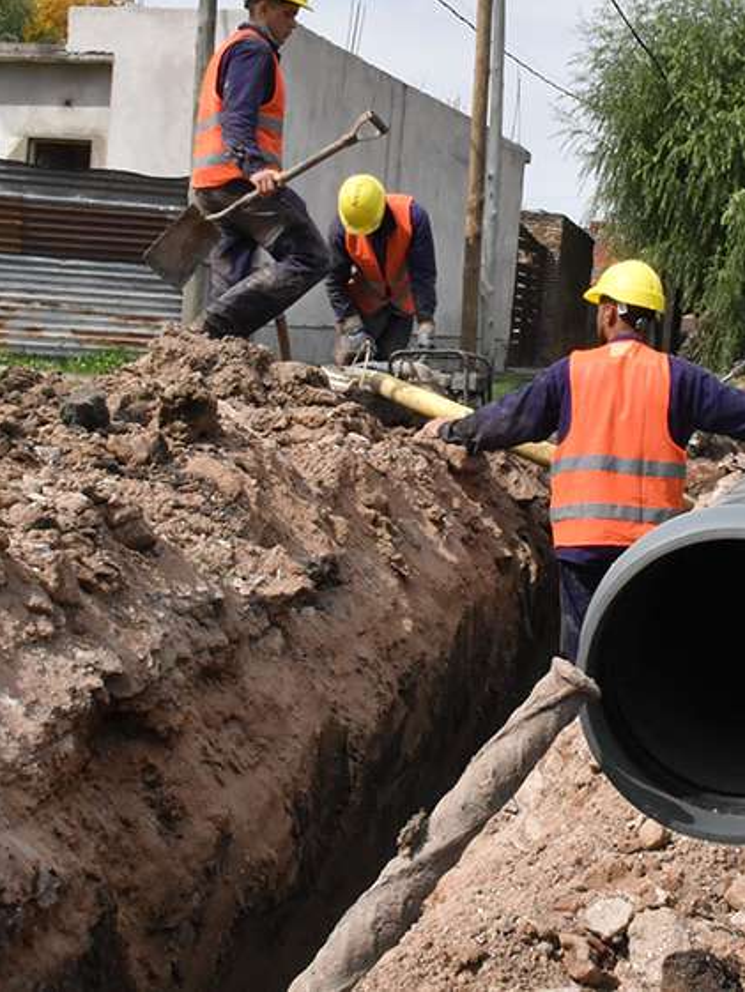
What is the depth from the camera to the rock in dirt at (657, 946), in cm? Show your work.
Edges: (657, 909), (657, 991)
Real size across the line of sight ≈ 20.2 cm
Apparent size = 991 − 909 = 82 px
Focal length ≈ 1700 px
Distance = focal length × real size / apparent size = 1700 × 20.2 / 82 = 418.8 cm
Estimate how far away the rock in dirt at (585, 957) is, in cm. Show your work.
Edges: (585, 931), (585, 988)
Real size across the line of sight ≈ 13.9 cm
Apparent size = 988 − 931 = 57 px
Distance = focal length × real size / apparent size = 1700 × 13.9 / 57 = 414.6 cm
